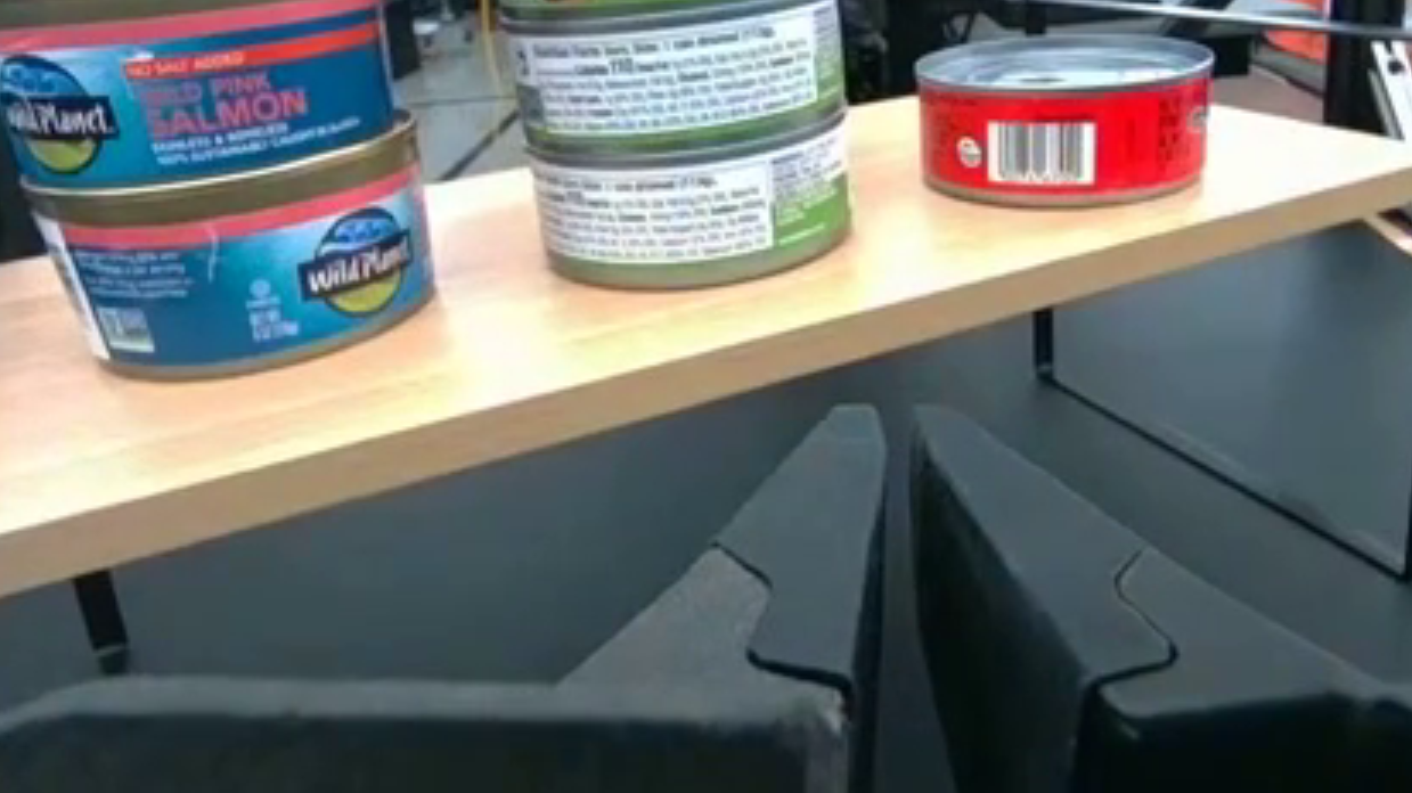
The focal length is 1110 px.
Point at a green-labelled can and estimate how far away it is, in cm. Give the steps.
Position in the image: (658, 220)
Edges: (546, 228), (844, 191)
Span in pixels = √((844 - 546)² + (228 - 191)²) = 300 px
Physical span ≈ 7.7 cm
Distance = focal length × physical span / span in pixels = 1110 × 7.7 / 300 = 28.5 cm
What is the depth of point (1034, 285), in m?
0.272
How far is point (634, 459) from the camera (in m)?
0.496
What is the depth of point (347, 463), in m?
0.211
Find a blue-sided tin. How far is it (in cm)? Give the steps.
Position in the image: (241, 271)
Edges: (223, 178), (254, 367)
Span in pixels = √((254 - 223)² + (367 - 178)²) = 192 px
Physical span ≈ 4.3 cm
Distance = focal length × physical span / span in pixels = 1110 × 4.3 / 192 = 24.9 cm
